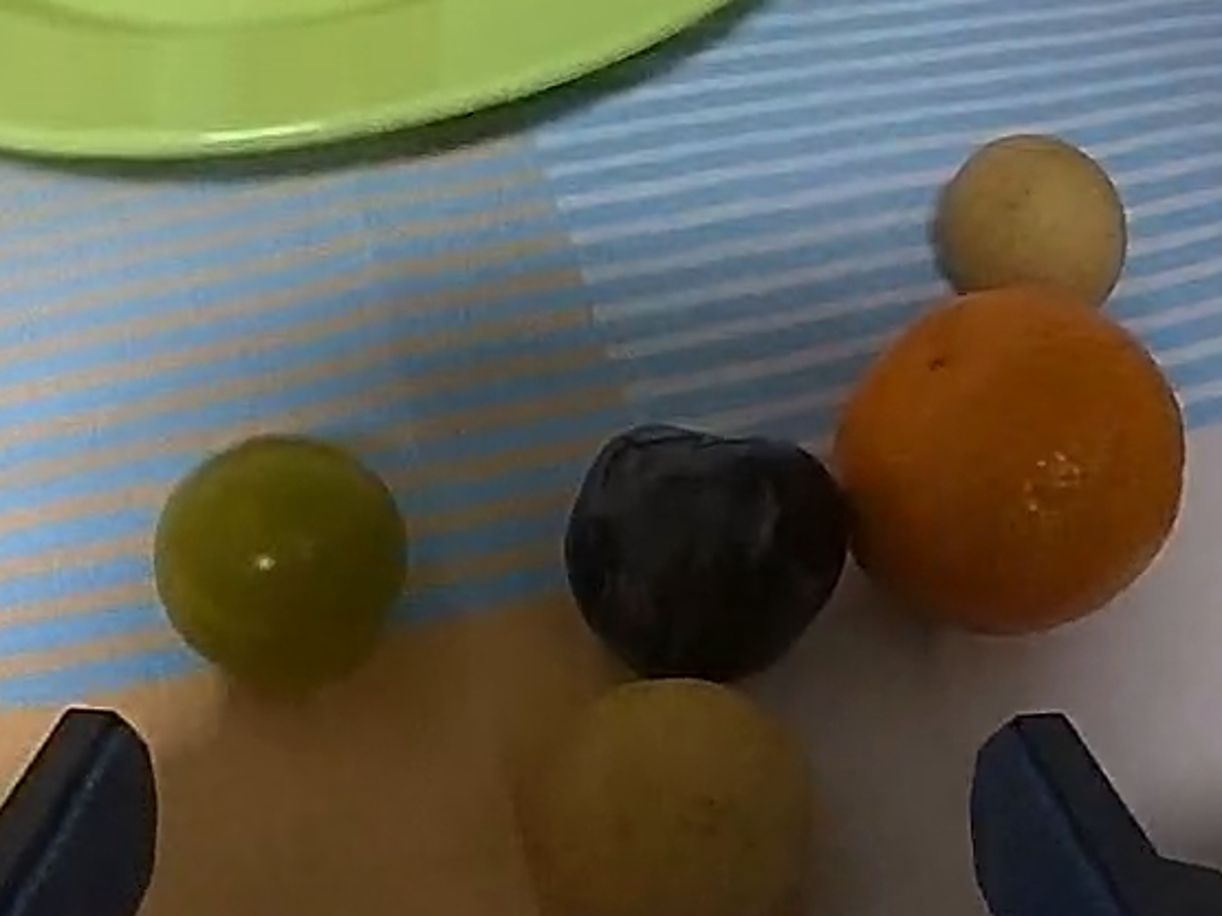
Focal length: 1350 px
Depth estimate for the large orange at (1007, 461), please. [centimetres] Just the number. 13.4
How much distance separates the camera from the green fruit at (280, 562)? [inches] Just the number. 5.4
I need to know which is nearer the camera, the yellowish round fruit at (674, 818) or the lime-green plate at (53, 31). yellowish round fruit
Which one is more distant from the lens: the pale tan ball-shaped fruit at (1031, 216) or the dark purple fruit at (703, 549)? pale tan ball-shaped fruit
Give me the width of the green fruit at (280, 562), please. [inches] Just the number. 1.1
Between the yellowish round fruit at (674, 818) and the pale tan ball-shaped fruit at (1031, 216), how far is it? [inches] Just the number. 3.7
